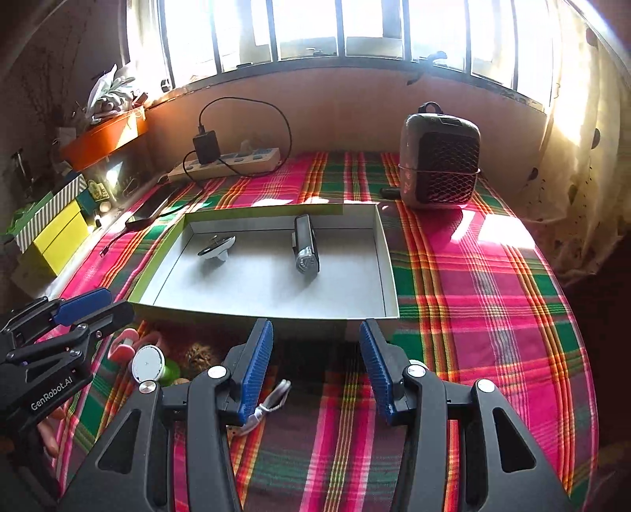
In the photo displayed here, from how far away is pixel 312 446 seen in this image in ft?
0.422

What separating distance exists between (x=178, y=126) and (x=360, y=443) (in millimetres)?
698

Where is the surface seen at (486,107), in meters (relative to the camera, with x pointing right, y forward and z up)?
(0.384, 0.351, 0.349)

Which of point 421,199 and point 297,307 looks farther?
point 421,199

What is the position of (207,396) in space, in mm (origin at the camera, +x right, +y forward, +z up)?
(-34, 63, -42)

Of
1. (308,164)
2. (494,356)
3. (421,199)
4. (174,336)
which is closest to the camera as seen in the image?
(494,356)

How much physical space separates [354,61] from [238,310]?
49.4 centimetres

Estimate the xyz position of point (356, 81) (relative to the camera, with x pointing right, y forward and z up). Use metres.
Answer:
(0.086, 0.385, 0.371)

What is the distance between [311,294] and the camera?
221 mm

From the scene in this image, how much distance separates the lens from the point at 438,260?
0.239 metres

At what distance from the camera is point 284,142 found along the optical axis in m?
0.503

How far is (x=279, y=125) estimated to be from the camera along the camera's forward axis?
0.475 m

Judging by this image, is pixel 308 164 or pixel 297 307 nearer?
pixel 297 307

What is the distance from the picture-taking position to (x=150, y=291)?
214 mm

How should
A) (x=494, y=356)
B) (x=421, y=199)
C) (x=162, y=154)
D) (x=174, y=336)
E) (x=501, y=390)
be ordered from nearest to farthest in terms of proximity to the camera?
(x=501, y=390), (x=494, y=356), (x=174, y=336), (x=421, y=199), (x=162, y=154)

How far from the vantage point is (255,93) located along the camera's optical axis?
42.6 cm

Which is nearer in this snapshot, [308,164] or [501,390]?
[501,390]

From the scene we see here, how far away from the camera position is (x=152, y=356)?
0.483ft

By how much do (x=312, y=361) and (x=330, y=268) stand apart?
0.098 metres

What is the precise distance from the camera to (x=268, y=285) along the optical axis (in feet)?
0.759

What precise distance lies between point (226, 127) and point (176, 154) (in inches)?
6.80

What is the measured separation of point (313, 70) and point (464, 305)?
1.619 feet

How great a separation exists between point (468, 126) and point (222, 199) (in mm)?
378
